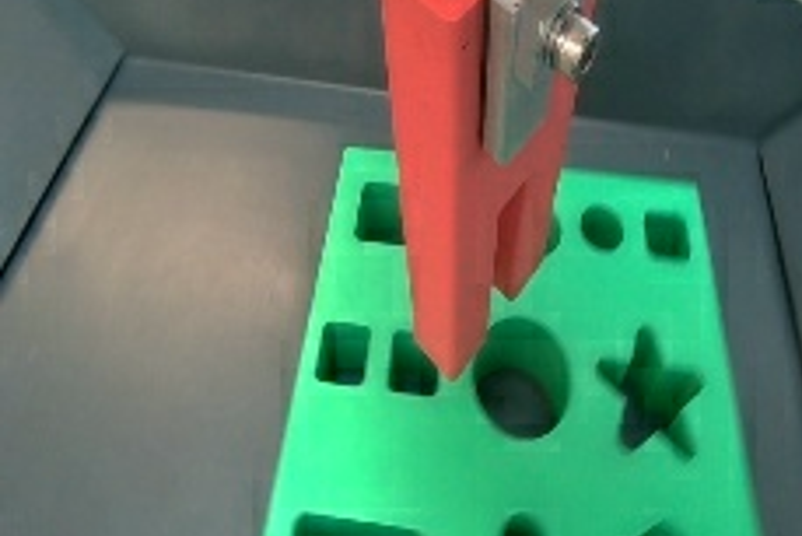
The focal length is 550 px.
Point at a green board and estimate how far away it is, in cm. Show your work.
Location: (583, 481)
Endpoints: (295, 399), (733, 399)
Size in the image = 733 - 295 = 438 px
Real size: about 22.6 cm
Depth = focal length * real size / size in the image = 550 * 22.6 / 438 = 28.4 cm
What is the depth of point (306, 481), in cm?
26.2
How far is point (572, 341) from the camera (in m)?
0.296
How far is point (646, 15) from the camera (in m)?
0.389
